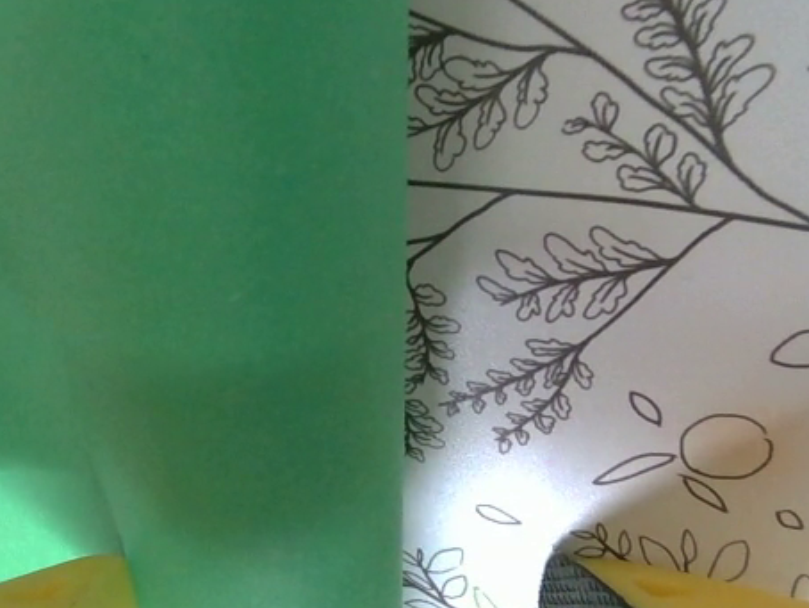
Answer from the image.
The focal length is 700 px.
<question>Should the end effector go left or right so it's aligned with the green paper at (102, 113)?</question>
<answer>For the green paper at (102, 113), it's left.</answer>
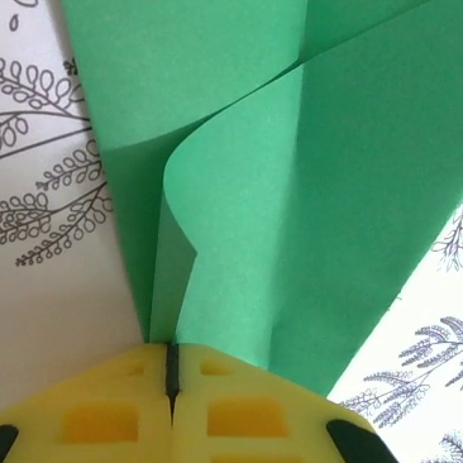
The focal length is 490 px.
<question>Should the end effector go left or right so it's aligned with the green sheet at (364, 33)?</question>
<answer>For the green sheet at (364, 33), it's right.</answer>
